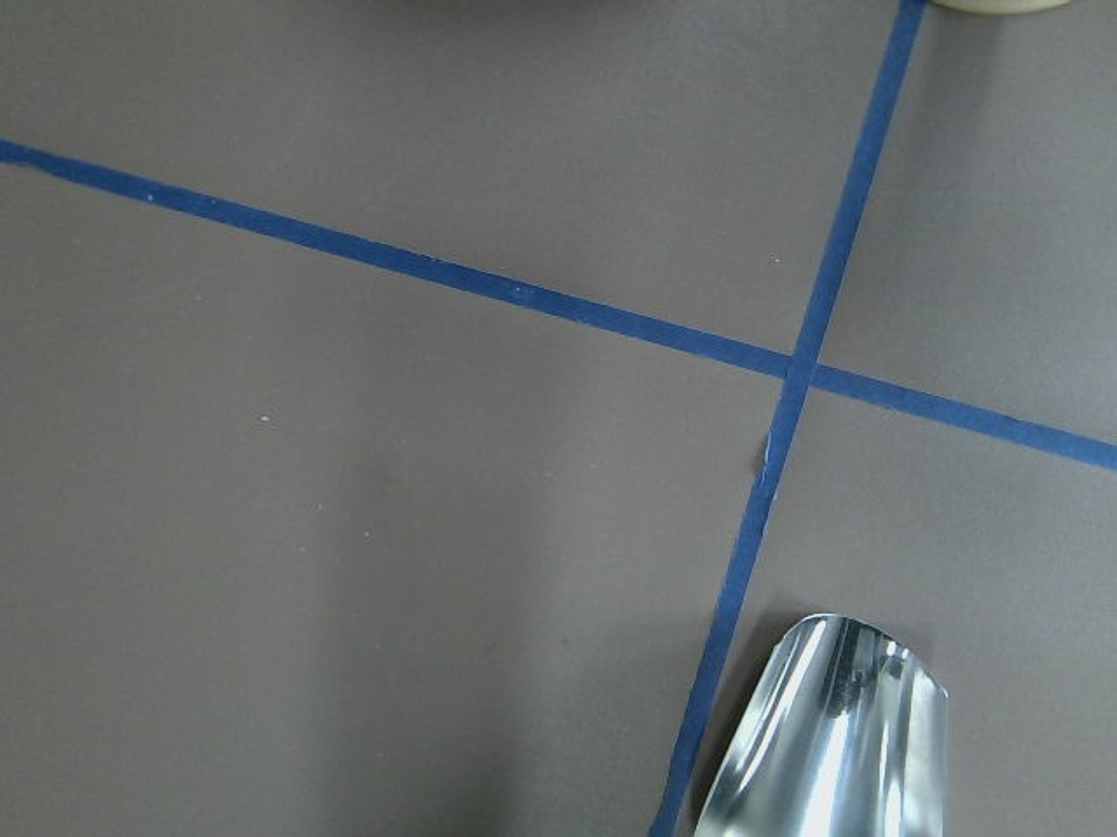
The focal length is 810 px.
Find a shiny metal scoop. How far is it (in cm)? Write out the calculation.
Position in the image: (835, 754)
Edges: (740, 725), (945, 725)
Size in the image = 945 - 740 = 205 px
Physical size ~ 8.3 cm
Depth = focal length * physical size / size in the image = 810 * 8.3 / 205 = 32.8 cm
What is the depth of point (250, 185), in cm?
34.3
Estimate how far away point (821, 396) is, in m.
0.335
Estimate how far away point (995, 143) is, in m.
0.325
